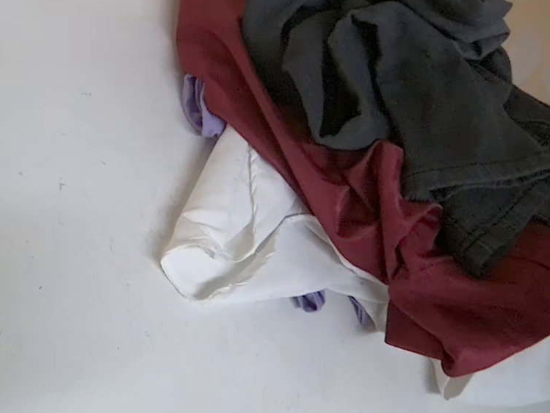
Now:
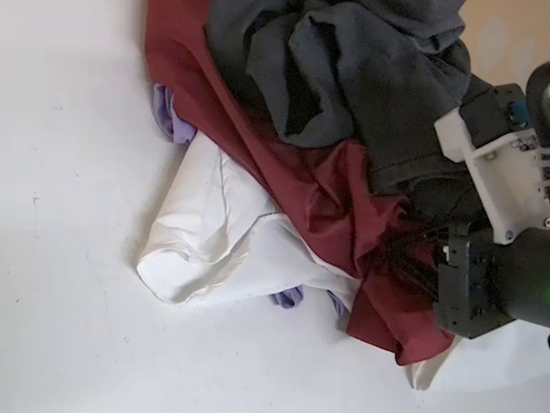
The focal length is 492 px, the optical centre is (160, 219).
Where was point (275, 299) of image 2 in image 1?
[297, 302]
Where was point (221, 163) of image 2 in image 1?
[250, 160]
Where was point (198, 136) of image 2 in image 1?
[227, 130]
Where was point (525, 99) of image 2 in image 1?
moved
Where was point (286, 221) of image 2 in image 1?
[314, 223]
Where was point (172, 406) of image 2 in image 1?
[191, 404]
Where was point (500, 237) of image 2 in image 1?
moved
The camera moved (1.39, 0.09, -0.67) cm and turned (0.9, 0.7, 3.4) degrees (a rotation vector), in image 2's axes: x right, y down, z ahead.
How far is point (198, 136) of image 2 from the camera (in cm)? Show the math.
Match in image 1: (227, 130)
Lens distortion: small, but non-square pixels can throw off triangulation
Depth by eye ~ 42.0 cm
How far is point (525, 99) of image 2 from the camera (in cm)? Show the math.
Match in image 1: it moved, so can't triangulate
Depth by eye ~ 27.4 cm
